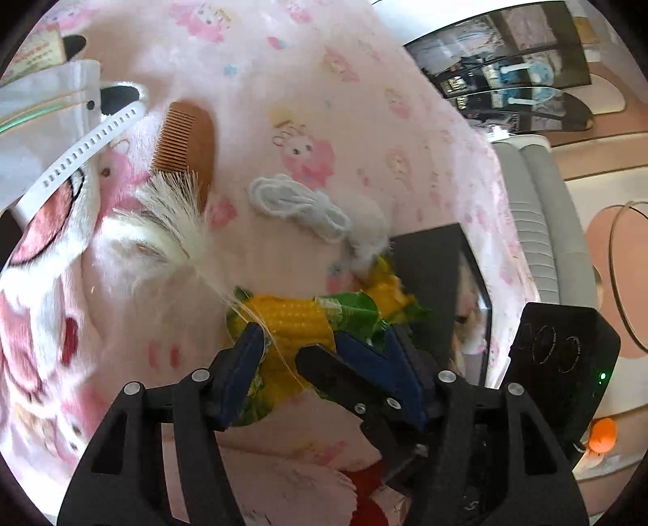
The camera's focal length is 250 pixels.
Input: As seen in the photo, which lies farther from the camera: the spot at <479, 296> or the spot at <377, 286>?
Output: The spot at <479, 296>.
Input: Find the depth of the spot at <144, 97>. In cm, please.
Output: 11 centimetres.
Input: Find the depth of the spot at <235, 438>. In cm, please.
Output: 15 centimetres.
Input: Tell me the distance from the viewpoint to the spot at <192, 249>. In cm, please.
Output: 15 centimetres.
